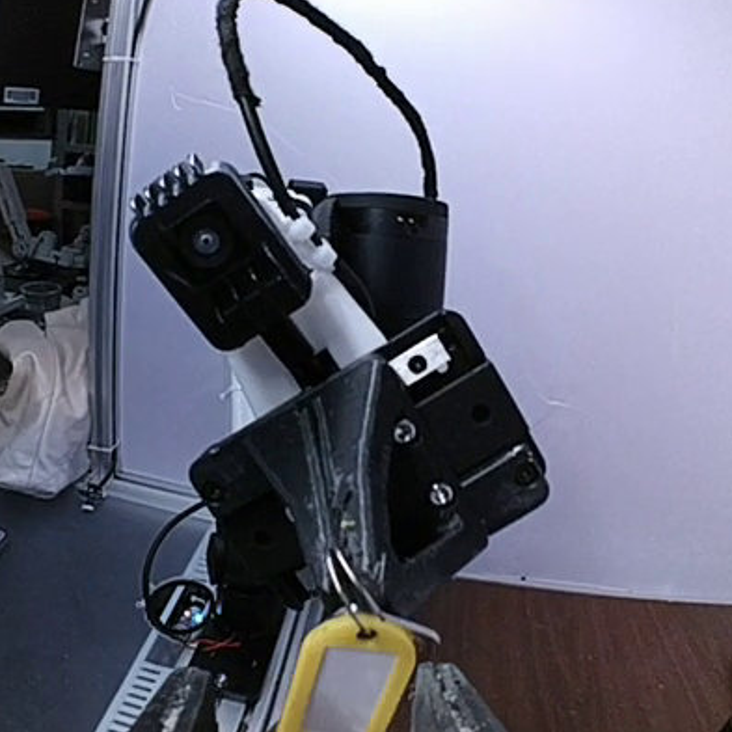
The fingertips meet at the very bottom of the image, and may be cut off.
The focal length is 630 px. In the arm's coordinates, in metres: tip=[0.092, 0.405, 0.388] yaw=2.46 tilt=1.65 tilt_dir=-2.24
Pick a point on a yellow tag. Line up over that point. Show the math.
Yellow tag: pixel (352, 678)
Going straight down, the gripper lands: below the picture
Offset right in the picture ≈ 0.008 m
Offset up in the picture ≈ 0.012 m
Picture right, in the arm's axes = (cos(yaw), sin(yaw)) = (cos(2.46), sin(2.46)) = (-0.777, 0.630)
Picture up, in the arm's axes = (-sin(yaw), cos(yaw)) = (-0.630, -0.777)
Move = offset right × picture right + offset up × picture up = 0.008 × (-0.777, 0.630) + 0.012 × (-0.630, -0.777) = (-0.014, -0.004) m
Goal = tip + move = (0.092, 0.405) + (-0.014, -0.004) = (0.078, 0.401) m
Distance to move = √((-0.014)² + (-0.004)²) = 0.015 m
Lined up before the move (within 0.02 m)? 0.015 < 0.02, so yes
